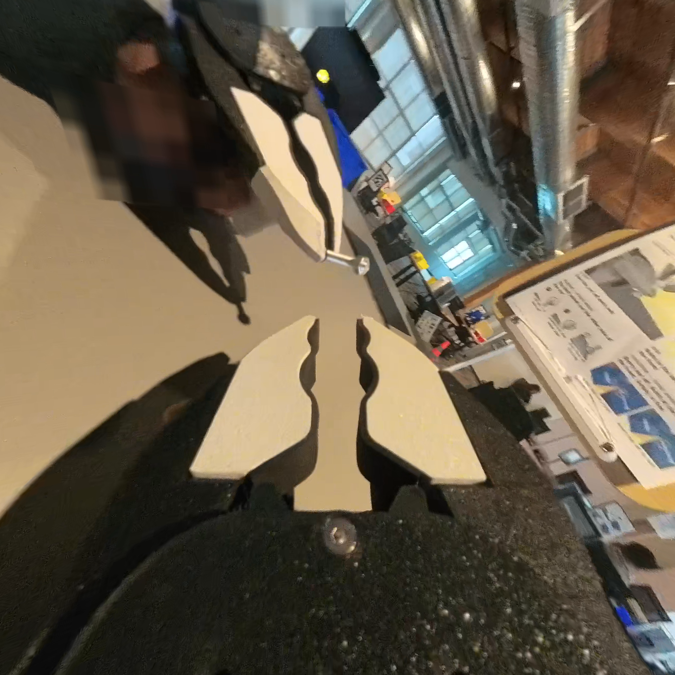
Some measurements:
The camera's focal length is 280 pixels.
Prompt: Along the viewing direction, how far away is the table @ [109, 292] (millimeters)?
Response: 146mm

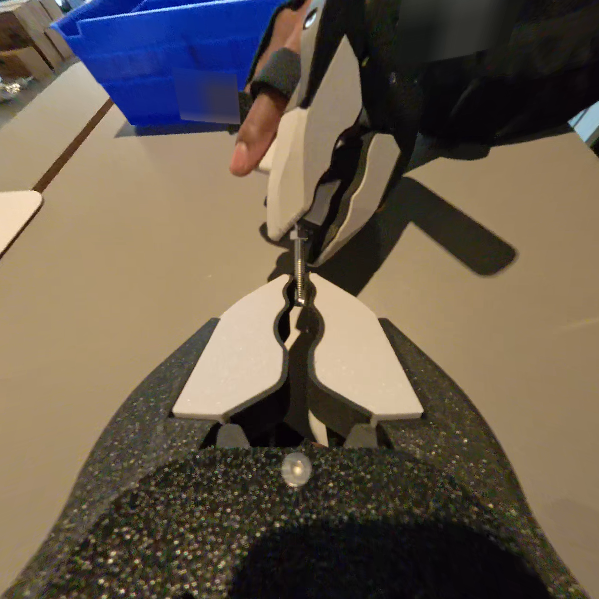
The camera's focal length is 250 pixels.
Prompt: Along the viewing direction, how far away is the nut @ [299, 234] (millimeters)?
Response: 129mm

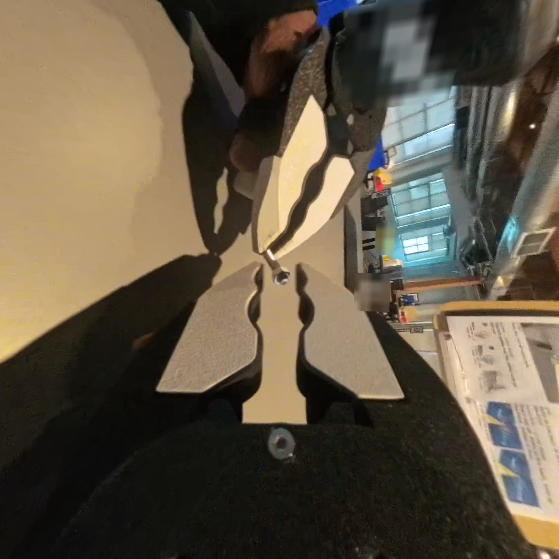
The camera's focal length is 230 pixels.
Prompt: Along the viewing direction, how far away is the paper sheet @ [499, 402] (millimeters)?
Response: 376mm

